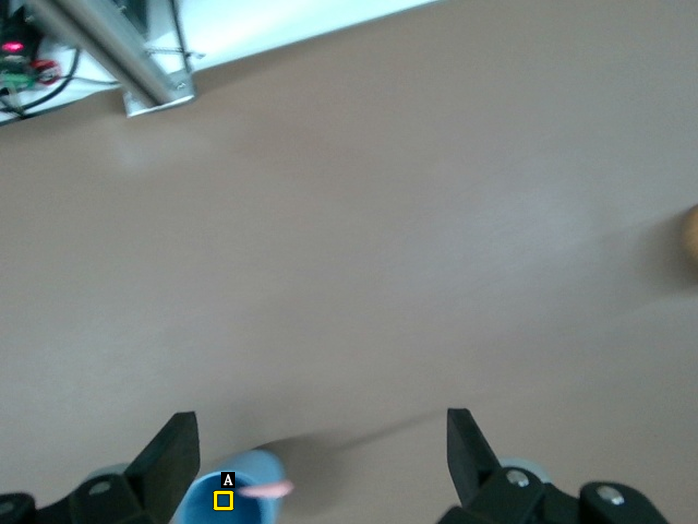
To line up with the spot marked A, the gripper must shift left.
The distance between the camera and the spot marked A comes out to 15.5 inches.
